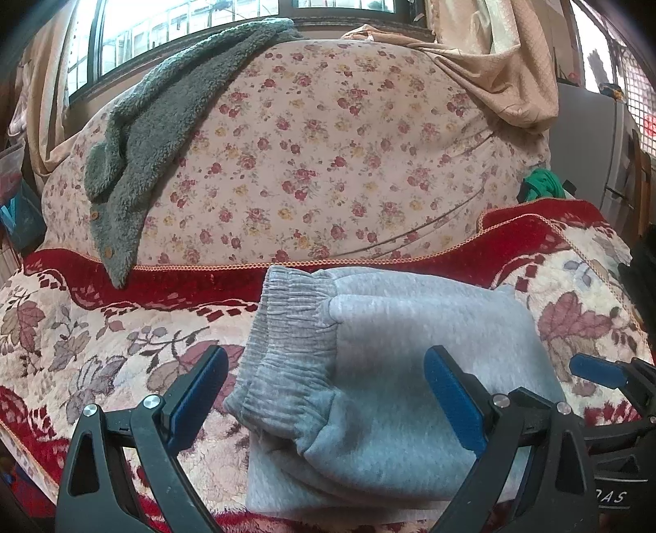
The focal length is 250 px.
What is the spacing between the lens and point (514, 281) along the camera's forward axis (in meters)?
0.357

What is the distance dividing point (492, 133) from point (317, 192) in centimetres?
48.6

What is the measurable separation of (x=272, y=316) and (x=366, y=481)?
0.118 meters

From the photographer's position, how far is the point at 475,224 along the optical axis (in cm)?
47.6

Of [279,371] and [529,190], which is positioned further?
[529,190]

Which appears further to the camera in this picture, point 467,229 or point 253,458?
point 467,229

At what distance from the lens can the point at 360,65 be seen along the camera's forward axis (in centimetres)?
40.4

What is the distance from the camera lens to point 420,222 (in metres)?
0.469

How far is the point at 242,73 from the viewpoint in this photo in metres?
0.395

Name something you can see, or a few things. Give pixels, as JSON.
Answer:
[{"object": "red floral blanket", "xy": [103, 349]}]

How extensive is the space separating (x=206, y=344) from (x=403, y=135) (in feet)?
1.780

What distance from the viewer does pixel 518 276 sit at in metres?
0.354

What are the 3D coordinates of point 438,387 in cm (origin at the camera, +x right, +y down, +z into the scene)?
(4.7, 4.7, 9.1)

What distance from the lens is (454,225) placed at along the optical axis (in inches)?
18.71

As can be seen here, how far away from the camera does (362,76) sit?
1.352 ft

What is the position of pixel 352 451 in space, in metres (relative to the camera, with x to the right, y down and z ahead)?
(0.014, 0.093, 0.110)

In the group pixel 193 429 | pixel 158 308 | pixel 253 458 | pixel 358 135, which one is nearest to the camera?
pixel 193 429

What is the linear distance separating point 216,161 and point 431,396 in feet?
1.736
